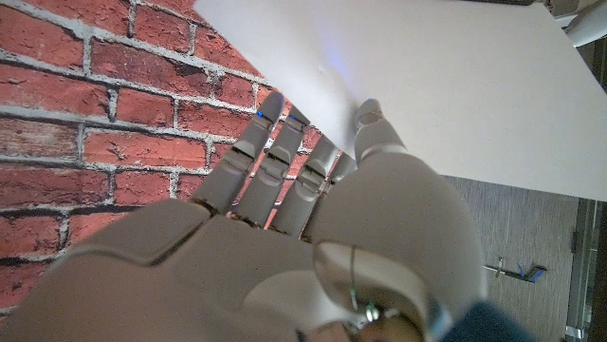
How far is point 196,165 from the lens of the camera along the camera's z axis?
0.436 meters

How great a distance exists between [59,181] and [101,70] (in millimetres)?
182

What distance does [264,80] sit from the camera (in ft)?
1.668

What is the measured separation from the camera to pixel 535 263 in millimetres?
1456

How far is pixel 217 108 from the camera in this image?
0.459 metres

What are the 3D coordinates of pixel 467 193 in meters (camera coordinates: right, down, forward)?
(1.272, 0.109, 1.687)

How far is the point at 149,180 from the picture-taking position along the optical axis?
399mm

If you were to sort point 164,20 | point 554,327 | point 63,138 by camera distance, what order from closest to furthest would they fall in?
point 63,138 → point 164,20 → point 554,327

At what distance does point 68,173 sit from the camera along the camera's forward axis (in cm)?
34.9

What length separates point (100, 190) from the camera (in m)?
0.366

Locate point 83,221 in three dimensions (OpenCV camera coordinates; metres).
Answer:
(-0.372, 0.067, 0.354)

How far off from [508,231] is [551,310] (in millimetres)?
497

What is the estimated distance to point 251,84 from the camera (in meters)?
0.494

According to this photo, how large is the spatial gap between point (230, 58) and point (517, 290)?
2166 millimetres

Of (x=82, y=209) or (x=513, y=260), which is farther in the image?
(x=513, y=260)

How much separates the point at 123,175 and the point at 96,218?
0.251ft

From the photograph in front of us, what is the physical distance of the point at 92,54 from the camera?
0.353 m

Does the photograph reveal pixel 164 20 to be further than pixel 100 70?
Yes

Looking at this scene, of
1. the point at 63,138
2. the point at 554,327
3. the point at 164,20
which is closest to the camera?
the point at 63,138

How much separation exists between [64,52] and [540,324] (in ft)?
8.164

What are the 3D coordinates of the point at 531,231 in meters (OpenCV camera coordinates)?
(1.558, 0.339, 1.474)

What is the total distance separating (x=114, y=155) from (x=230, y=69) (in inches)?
10.59

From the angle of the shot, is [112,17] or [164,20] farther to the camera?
[164,20]
